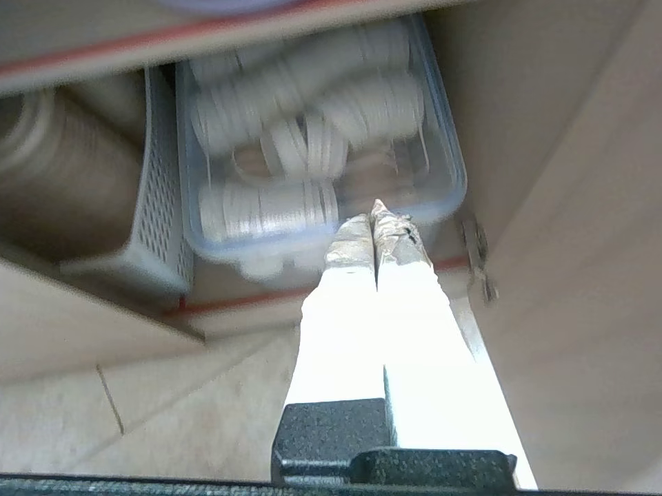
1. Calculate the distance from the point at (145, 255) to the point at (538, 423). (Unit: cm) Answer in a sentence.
Measured in 3D, the distance from the point at (145, 255) to the point at (538, 423) is 50.3cm.
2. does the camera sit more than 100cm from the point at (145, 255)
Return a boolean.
False
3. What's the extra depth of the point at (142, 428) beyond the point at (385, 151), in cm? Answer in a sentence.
From the viewpoint, the point at (142, 428) is farther than the point at (385, 151) by approximately 15.9cm.
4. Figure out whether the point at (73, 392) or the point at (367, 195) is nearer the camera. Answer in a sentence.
Between the point at (73, 392) and the point at (367, 195), the nearer to the camera turns out to be the point at (367, 195).
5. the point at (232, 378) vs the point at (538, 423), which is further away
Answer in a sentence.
Checking the point at (232, 378) against the point at (538, 423), the farther from the camera turns out to be the point at (232, 378).
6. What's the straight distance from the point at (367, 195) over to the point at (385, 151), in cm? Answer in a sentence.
The point at (367, 195) and the point at (385, 151) are 9.9cm apart.
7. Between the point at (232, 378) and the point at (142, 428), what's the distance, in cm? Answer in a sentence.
The 3D distance between the point at (232, 378) and the point at (142, 428) comes to 16.4cm.
